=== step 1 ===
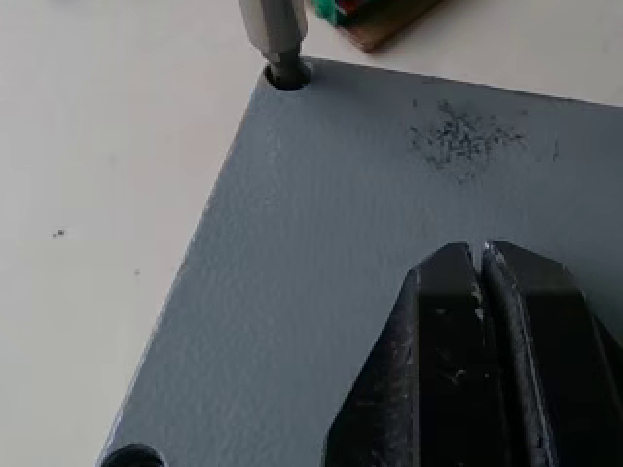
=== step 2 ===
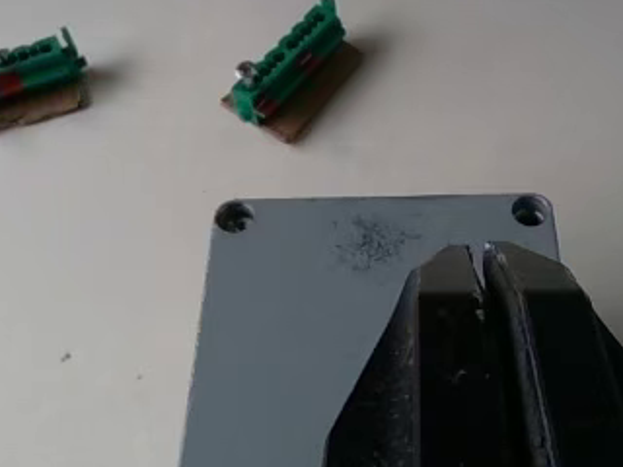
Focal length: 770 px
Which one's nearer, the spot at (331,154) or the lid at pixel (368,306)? Of the spot at (331,154) and the lid at pixel (368,306), the lower depth value goes to the lid at pixel (368,306).
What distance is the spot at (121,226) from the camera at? The spot at (121,226) sits 23.9 centimeters from the camera.
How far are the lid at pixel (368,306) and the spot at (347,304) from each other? From the lid at pixel (368,306) to the spot at (347,304) it is 0.4 centimeters.
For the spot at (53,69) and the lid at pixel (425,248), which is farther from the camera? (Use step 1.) Comparing the lid at pixel (425,248) and the spot at (53,69), the more distant object is the spot at (53,69).
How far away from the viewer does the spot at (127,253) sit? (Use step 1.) The spot at (127,253) appears at a camera distance of 17.8 centimeters.
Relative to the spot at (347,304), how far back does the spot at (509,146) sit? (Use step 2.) Subtracting the depth of the spot at (347,304) from that of the spot at (509,146) gives 8.5 centimeters.
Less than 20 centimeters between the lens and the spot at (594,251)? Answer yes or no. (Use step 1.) yes
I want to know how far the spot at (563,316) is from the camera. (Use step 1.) From where the picture was taken, the spot at (563,316) is about 7.3 centimeters away.
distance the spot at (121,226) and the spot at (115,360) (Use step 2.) The estimated distance from the spot at (115,360) to the spot at (121,226) is 4.3 centimeters.
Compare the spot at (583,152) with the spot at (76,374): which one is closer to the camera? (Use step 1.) For the spot at (583,152) versus the spot at (76,374), closer to the camera is the spot at (583,152).
